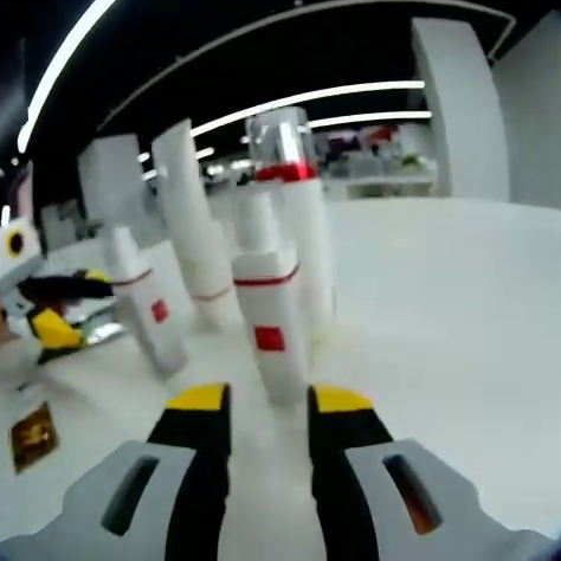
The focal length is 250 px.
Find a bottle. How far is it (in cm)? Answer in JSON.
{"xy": [265, 265], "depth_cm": 11.0}
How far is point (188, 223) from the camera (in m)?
0.200
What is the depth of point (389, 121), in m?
3.638
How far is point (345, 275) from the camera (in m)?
0.308
